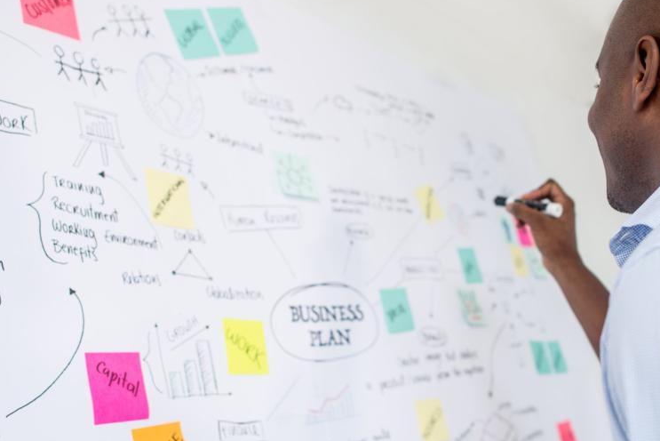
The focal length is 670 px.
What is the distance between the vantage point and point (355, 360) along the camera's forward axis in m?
1.02

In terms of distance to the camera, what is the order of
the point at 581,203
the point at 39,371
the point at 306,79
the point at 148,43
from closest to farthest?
the point at 39,371, the point at 148,43, the point at 306,79, the point at 581,203

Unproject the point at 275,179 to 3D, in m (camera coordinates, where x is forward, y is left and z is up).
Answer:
(1.02, 0.08, 0.06)

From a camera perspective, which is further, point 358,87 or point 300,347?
point 358,87

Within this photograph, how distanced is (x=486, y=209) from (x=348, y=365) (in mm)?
547

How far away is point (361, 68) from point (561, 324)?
2.38 ft

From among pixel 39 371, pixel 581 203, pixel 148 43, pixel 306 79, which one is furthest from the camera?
pixel 581 203

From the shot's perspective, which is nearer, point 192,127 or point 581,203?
point 192,127

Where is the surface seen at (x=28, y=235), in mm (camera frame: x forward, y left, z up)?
(757, 317, -17)

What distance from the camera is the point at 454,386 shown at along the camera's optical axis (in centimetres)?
115

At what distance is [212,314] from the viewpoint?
88cm

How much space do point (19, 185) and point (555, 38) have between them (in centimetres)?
156

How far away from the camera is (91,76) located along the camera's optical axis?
0.88 m

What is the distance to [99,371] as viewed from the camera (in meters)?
0.76

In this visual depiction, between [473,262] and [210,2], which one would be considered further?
[473,262]

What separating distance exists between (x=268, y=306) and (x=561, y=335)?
31.7 inches

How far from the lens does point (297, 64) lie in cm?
114

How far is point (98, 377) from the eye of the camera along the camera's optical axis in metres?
0.75

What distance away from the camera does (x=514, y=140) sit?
157cm

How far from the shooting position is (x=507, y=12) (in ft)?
5.70

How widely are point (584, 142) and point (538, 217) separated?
0.64 meters

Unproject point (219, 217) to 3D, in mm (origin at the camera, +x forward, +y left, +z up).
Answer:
(935, 147, 3)

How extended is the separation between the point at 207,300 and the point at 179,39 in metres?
0.38
